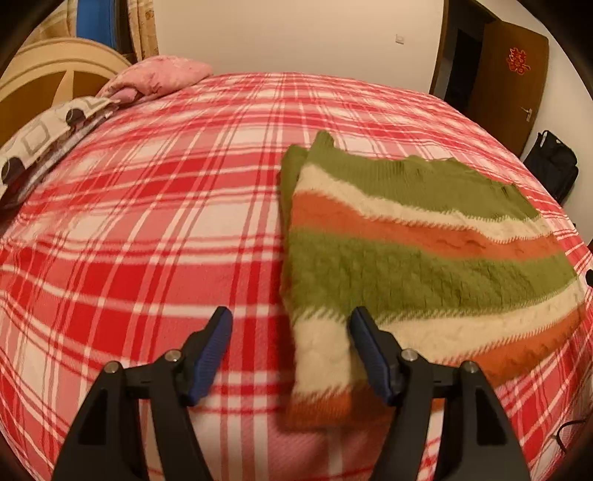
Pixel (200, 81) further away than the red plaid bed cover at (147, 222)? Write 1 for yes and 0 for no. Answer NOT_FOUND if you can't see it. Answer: 1
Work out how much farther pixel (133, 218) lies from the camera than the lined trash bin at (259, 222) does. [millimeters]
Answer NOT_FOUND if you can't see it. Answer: NOT_FOUND
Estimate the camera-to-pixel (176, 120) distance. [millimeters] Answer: 355 mm
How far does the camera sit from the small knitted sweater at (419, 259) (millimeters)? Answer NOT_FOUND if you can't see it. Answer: 139 mm
